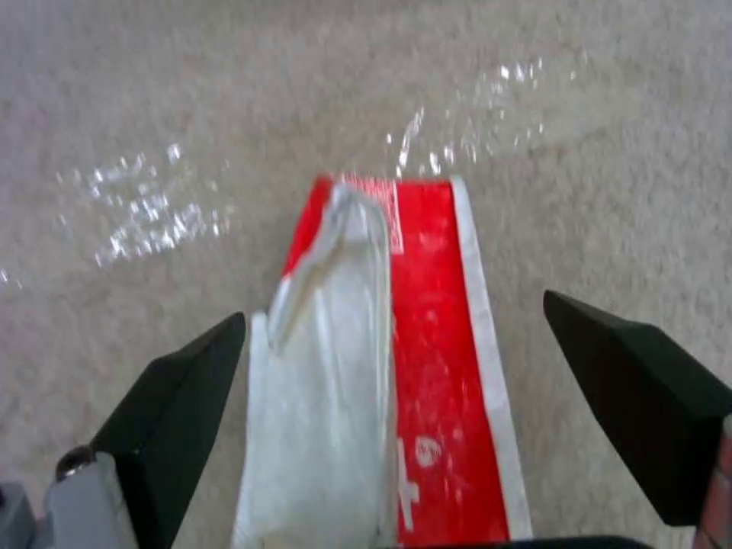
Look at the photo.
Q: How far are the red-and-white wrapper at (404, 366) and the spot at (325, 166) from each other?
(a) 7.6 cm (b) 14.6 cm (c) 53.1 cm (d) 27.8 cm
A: (a)
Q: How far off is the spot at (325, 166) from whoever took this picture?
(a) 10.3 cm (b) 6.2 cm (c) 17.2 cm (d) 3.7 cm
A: (c)
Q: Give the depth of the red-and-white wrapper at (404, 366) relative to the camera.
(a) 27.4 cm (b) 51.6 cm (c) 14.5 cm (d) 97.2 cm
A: (c)
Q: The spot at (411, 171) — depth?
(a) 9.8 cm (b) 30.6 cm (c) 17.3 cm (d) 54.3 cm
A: (c)
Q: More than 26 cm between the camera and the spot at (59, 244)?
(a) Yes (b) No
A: (b)
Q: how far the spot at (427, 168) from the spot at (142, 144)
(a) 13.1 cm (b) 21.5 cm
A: (a)
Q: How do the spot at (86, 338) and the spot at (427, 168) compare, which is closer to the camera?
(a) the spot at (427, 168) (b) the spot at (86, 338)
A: (b)
